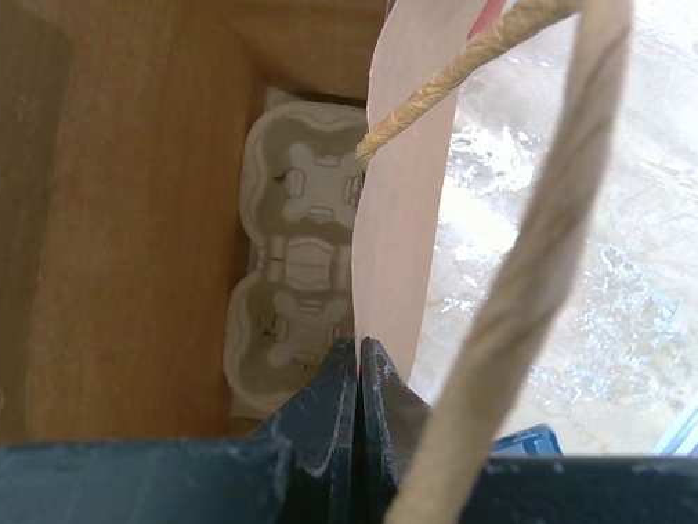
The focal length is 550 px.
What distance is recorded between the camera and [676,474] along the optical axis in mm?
31

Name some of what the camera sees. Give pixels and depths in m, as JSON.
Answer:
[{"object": "bag", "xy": [120, 221], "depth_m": 0.211}]

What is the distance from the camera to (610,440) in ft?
1.33

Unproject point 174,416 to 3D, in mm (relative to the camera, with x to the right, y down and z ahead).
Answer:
(-84, 75, 262)

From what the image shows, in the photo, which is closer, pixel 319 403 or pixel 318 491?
pixel 318 491

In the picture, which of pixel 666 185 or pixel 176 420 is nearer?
pixel 176 420

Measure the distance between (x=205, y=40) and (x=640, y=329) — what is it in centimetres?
35.4

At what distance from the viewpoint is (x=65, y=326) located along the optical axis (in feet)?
0.61

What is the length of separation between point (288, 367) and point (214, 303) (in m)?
0.06

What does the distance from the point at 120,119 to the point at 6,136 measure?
0.05 m

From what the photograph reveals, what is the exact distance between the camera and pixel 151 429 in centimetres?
24.4

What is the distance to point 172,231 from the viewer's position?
9.85 inches

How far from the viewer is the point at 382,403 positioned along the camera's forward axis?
9.5cm

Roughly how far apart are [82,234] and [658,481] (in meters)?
0.19

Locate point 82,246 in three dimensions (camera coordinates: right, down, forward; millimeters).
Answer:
(-92, -5, 190)

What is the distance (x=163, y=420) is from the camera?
0.829 ft

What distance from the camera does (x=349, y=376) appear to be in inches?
4.36

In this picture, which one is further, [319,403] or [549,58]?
[549,58]
